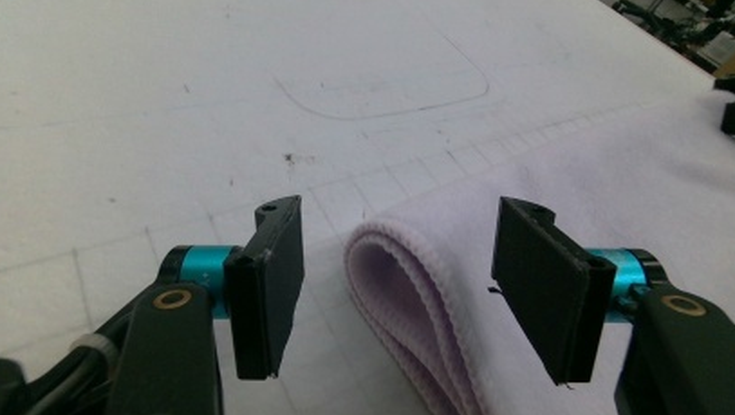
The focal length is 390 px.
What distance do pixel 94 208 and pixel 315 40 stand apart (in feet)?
0.507

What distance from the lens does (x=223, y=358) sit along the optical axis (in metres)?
0.101

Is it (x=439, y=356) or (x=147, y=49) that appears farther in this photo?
(x=147, y=49)

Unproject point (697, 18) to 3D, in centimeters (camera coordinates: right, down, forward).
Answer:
(252.8, -144.5, 302.1)

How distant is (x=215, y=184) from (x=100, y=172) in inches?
1.49

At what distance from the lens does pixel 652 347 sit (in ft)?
0.201

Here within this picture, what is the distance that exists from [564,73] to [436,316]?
289 mm

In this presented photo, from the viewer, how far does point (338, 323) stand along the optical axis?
12.5cm

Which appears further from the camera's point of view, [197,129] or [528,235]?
[197,129]

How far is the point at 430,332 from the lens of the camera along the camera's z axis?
99mm

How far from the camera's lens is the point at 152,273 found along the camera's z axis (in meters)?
0.116

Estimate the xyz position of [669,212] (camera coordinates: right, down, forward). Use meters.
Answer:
(0.178, 0.003, 0.233)

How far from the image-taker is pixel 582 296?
0.229 feet

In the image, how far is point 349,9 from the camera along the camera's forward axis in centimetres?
26.6

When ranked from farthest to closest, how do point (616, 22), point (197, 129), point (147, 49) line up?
point (616, 22) > point (147, 49) > point (197, 129)

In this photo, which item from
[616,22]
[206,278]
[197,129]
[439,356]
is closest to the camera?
[206,278]

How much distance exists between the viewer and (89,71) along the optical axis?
16.0cm

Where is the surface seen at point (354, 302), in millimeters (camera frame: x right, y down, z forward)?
(-4, 32, 131)

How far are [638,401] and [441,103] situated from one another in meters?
0.185

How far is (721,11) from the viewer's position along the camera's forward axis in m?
2.961

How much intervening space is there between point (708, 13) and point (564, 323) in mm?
4159

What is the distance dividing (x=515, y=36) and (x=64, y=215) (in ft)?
1.099
